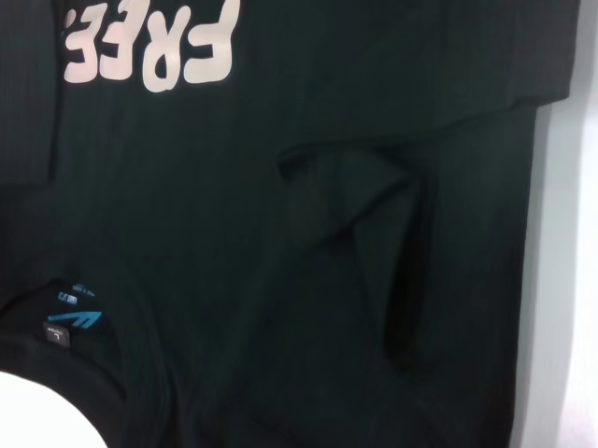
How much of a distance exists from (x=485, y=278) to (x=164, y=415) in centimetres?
17.3

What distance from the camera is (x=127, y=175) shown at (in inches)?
13.10

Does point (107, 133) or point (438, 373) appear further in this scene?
point (107, 133)

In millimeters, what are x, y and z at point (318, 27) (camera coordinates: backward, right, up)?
(-270, 6, 94)

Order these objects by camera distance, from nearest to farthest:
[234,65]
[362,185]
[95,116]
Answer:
[362,185], [234,65], [95,116]

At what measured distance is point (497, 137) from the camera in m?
0.22

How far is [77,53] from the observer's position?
0.38 metres

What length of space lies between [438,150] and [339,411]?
11.4 cm

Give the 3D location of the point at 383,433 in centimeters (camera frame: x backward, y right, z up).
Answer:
(-22.5, 3.1, -8.2)

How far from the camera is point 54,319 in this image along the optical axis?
0.34m

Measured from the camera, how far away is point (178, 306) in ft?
0.96

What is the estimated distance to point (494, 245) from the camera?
212 millimetres

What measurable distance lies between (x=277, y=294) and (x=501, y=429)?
10.8 centimetres

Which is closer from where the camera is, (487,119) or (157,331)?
(487,119)

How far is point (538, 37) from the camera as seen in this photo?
0.21 m

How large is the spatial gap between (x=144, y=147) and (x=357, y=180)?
0.475ft

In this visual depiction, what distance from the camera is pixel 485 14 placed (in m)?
0.22

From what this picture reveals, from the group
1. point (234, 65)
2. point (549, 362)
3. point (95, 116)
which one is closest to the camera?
point (549, 362)

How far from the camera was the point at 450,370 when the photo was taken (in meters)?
0.21

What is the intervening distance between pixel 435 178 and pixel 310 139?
0.07 metres

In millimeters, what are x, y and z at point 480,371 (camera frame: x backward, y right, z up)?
(-209, 64, -54)

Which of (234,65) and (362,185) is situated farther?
(234,65)
